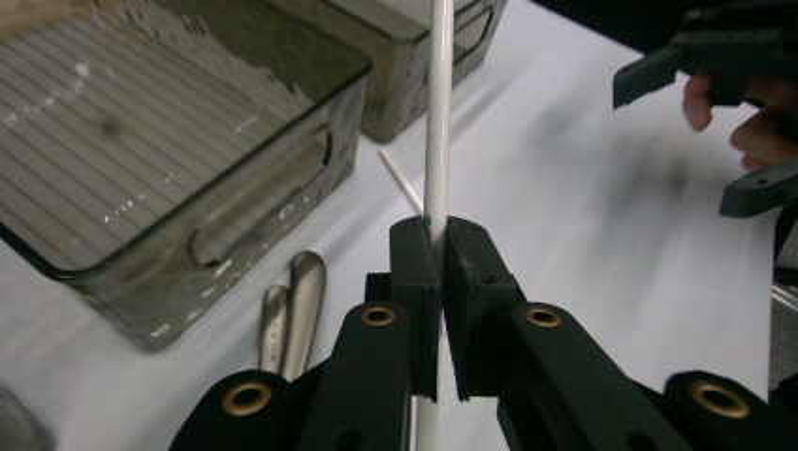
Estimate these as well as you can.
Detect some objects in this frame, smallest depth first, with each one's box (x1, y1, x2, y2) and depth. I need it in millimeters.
silver cutlery handle: [258, 286, 290, 374]; 193 mm
silver cutlery handle: [280, 252, 326, 381]; 200 mm
clear gray plastic bin: [0, 0, 369, 351]; 235 mm
clear gray plastic bin: [267, 0, 506, 143]; 357 mm

